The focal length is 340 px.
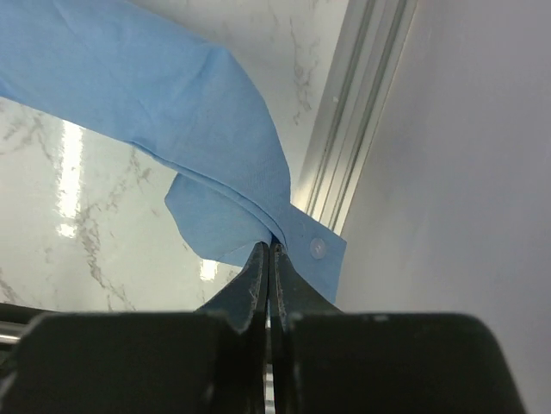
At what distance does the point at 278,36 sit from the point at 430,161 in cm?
16.7

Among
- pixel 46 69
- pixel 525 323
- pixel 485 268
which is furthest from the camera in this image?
pixel 46 69

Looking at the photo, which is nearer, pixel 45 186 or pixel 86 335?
pixel 86 335

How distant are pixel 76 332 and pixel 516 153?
210mm

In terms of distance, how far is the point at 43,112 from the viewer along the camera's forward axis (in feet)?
0.970

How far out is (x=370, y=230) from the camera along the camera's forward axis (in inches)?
12.80

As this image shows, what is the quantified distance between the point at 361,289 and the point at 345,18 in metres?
0.246

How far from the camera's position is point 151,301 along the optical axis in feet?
1.187

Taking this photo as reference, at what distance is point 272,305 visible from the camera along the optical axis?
8.6 centimetres

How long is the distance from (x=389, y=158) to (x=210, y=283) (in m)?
0.222

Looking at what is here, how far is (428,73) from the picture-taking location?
277 millimetres

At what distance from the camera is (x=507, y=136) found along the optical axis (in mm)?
184

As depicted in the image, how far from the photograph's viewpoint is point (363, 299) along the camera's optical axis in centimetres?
31.2

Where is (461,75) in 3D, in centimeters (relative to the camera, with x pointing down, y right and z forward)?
(-9.2, 13.1, 23.3)

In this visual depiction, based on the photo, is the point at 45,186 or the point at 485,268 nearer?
the point at 485,268

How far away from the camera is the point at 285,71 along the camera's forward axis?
301 millimetres

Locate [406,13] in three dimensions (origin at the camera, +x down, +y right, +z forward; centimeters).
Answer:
(-18.2, 12.4, 31.2)
